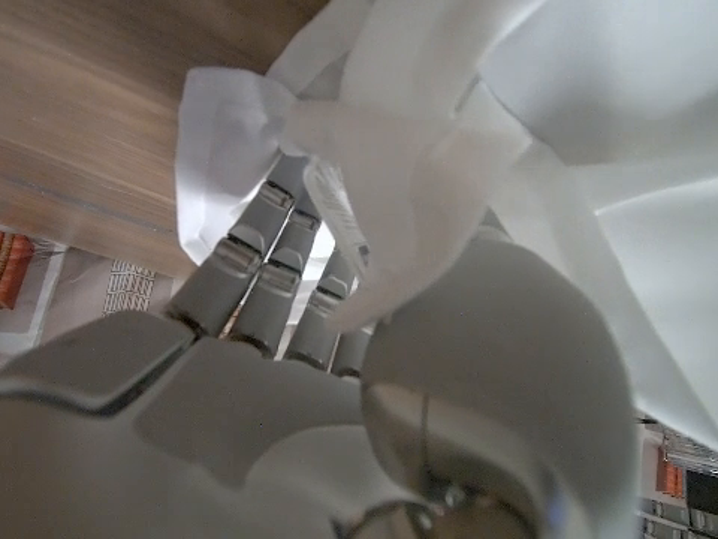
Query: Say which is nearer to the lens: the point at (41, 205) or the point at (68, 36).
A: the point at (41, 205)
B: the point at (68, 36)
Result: B
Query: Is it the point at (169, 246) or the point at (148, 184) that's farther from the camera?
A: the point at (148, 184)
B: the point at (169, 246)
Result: B
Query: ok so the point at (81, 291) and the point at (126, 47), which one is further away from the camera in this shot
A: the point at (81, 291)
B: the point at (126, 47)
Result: A
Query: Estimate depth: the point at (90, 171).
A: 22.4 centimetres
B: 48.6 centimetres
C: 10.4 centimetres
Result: A
